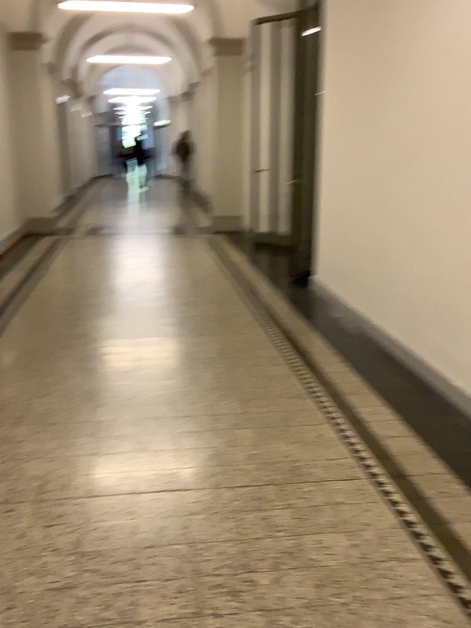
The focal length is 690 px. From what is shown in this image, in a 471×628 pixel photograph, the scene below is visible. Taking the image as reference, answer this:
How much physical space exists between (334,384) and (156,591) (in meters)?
2.15

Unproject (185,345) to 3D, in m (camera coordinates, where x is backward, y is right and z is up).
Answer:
(-4.92, -0.35, -0.22)

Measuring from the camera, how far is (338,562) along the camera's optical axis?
7.93ft

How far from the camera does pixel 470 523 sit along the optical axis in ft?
8.71

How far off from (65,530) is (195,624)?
2.40 ft

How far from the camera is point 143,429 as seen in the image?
11.6ft

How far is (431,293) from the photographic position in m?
4.22

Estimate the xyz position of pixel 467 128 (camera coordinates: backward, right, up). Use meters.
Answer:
(-3.69, 1.25, 1.00)

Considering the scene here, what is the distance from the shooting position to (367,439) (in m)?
3.42

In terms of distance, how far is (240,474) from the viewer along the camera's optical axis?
3.06m

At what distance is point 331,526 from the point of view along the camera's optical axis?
2638mm

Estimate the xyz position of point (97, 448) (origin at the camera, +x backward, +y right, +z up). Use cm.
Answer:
(-331, -65, -64)

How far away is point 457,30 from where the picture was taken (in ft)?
12.3

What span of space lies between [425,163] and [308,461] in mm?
2100

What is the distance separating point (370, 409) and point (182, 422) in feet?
3.38

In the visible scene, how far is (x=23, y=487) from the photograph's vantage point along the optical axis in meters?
2.93
